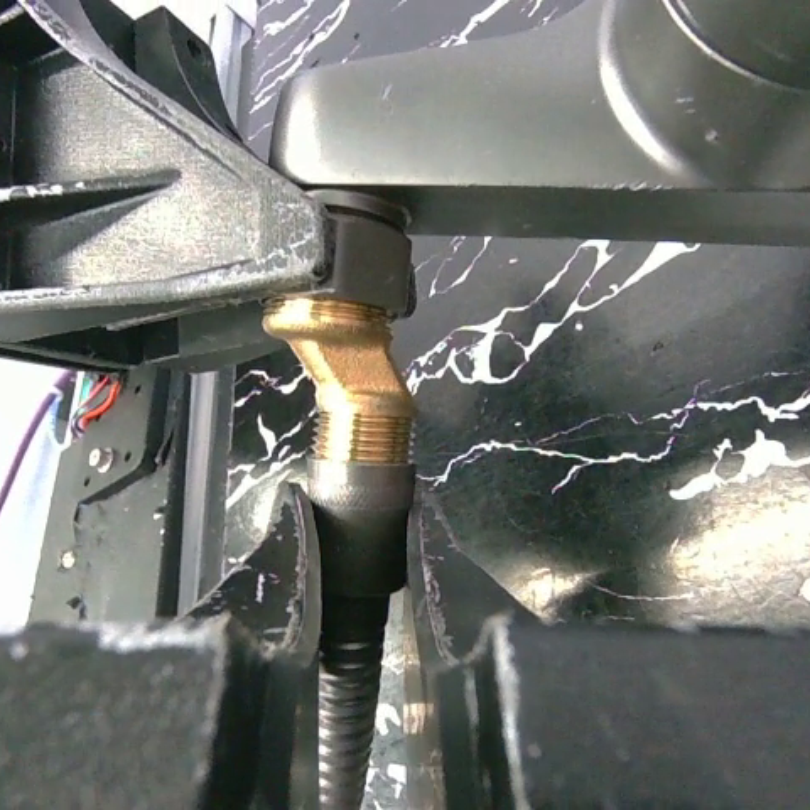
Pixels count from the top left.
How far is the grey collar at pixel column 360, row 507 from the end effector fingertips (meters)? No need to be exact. Around 0.03 meters
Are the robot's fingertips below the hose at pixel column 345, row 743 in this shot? No
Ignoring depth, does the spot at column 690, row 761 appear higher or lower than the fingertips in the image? Lower
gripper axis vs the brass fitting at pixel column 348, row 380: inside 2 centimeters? No
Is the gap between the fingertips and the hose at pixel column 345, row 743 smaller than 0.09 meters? Yes
